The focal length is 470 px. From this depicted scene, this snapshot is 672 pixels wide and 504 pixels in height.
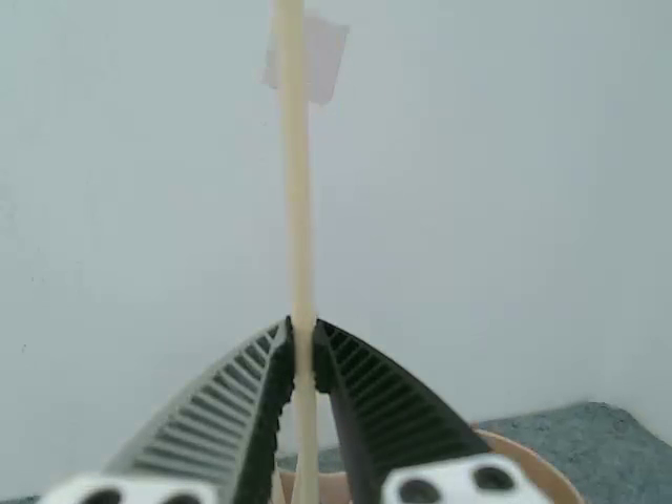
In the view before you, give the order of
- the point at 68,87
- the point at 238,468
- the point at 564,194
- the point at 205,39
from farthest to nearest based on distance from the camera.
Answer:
the point at 564,194 > the point at 205,39 > the point at 68,87 > the point at 238,468

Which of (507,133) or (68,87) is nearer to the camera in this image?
(68,87)

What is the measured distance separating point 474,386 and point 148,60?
48.3cm

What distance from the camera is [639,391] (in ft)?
2.279

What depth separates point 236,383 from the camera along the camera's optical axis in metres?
0.099

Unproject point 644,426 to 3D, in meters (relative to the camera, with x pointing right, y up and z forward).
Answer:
(0.438, -0.246, 0.669)

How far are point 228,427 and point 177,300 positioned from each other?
1.009ft

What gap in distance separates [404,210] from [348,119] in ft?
0.347

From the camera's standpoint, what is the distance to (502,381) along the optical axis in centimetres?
59.3

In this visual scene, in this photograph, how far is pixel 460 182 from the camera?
0.476 metres

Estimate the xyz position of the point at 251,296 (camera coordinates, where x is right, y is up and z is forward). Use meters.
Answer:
(-0.071, -0.037, 0.406)

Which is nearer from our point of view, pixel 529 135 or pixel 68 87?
pixel 68 87

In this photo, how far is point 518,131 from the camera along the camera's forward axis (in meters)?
0.489

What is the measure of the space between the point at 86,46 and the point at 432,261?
1.145ft

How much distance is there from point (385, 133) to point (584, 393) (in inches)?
20.01

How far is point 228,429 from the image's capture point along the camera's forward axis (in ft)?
0.287

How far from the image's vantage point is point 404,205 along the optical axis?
45.6cm

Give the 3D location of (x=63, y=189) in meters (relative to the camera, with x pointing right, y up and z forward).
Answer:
(-0.183, 0.043, 0.322)

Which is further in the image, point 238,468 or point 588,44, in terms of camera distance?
point 588,44

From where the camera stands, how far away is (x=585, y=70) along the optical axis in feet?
1.661

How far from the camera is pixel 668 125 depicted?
0.595 metres

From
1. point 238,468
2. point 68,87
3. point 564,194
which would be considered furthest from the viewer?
point 564,194

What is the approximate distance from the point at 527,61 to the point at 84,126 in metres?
0.402
